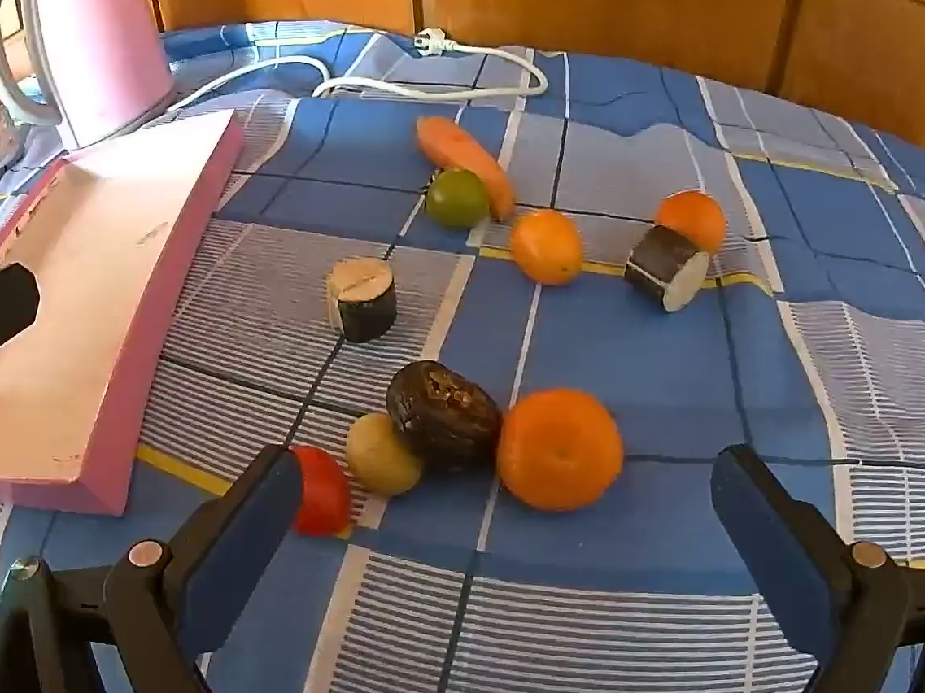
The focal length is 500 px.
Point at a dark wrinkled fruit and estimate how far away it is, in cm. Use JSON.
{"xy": [447, 419], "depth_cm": 15.1}
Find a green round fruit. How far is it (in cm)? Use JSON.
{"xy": [456, 195], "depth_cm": 26.0}
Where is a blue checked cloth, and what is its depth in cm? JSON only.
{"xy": [894, 349], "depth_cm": 21.2}
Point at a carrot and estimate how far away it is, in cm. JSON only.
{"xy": [442, 140], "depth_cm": 30.2}
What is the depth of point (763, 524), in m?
0.079
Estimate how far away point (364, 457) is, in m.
0.153
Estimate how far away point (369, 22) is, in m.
0.478
